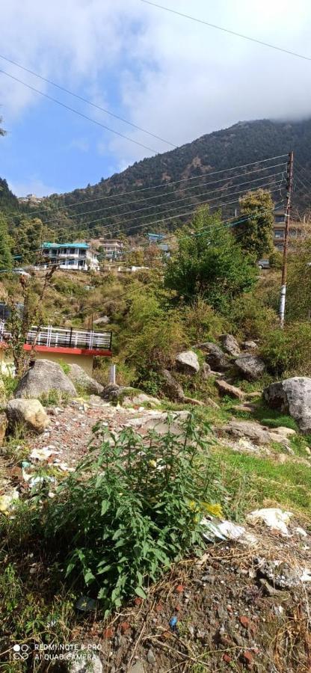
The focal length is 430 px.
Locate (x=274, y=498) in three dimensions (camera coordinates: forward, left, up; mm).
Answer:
(3959, -1108, -1504)

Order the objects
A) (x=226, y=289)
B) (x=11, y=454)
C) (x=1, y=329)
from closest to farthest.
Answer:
(x=11, y=454), (x=1, y=329), (x=226, y=289)

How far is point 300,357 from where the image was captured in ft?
40.4

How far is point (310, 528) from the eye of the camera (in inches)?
136

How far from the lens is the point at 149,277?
25.2 meters

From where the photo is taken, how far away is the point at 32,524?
10.1 ft

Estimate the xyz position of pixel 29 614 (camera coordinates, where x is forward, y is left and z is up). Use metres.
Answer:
(2.58, 0.76, -1.68)

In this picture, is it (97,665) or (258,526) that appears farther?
(258,526)

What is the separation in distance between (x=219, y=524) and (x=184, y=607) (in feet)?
2.21

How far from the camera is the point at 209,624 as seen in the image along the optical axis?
2.46 m

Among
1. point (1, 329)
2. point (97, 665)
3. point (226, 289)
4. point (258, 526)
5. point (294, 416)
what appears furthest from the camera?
point (226, 289)

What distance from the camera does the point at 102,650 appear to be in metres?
2.39

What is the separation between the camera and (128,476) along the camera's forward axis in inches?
109

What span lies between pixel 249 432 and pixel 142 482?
498 cm

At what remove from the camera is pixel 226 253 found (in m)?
18.0

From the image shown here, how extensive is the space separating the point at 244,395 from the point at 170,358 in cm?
248

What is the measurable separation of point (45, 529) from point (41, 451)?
174cm

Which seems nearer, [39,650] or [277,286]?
[39,650]

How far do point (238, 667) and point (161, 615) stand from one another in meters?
0.50

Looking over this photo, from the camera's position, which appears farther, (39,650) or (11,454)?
(11,454)

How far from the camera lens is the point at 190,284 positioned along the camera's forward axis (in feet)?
58.8

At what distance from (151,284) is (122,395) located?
12286 millimetres

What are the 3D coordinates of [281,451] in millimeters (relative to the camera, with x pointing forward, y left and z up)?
(6871, -2032, -1851)
